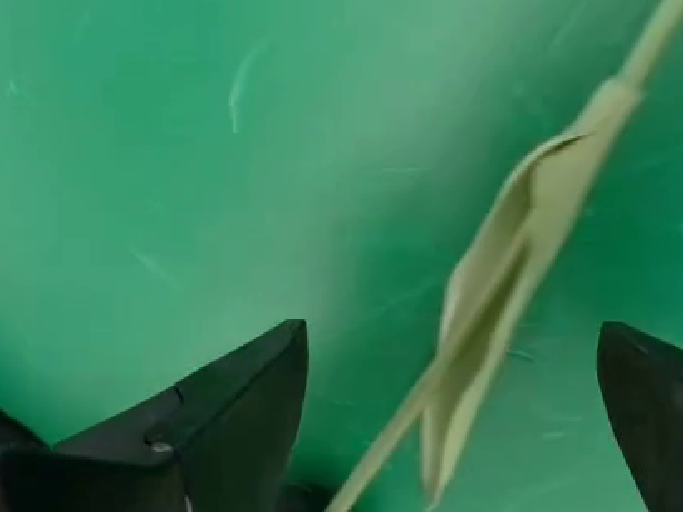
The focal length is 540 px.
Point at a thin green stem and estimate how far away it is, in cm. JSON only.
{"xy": [515, 263], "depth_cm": 11.9}
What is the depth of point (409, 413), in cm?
13.6
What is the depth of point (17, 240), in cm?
14.5
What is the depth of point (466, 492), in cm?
13.8
